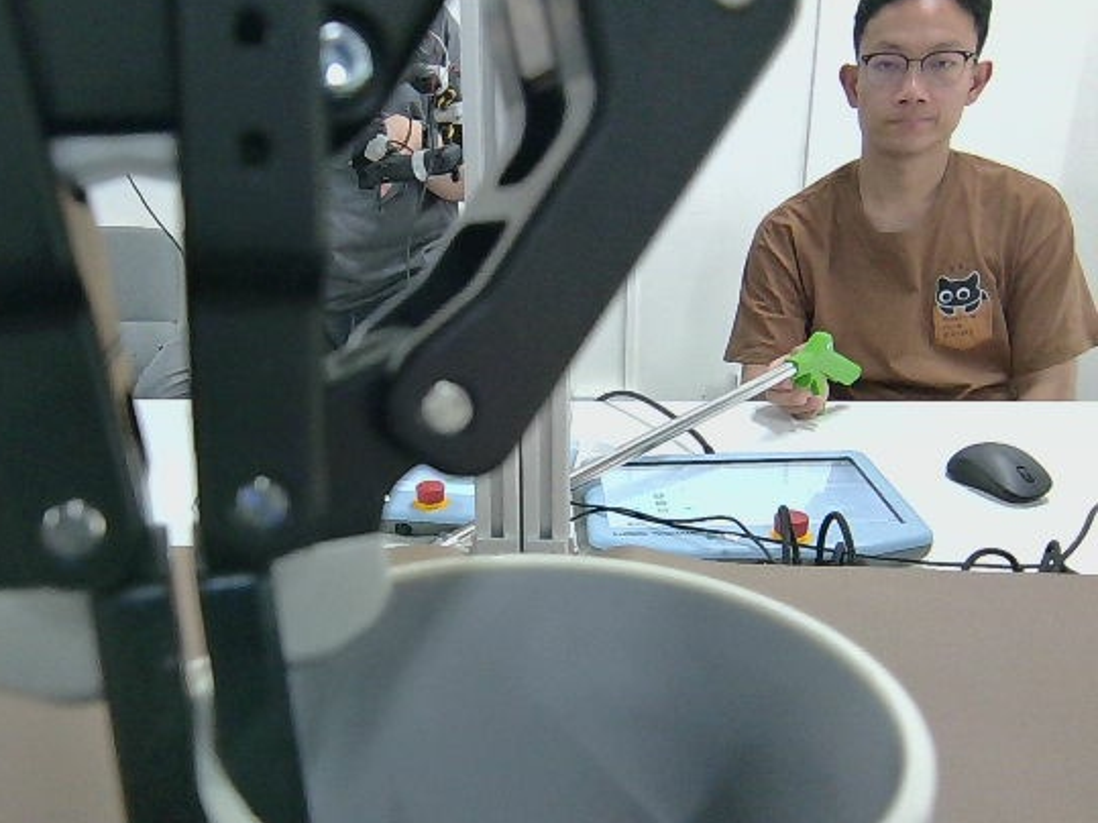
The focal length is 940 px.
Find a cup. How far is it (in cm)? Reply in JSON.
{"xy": [571, 754], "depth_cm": 15.0}
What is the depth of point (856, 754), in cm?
11.9
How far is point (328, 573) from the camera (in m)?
0.10
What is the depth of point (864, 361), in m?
1.48
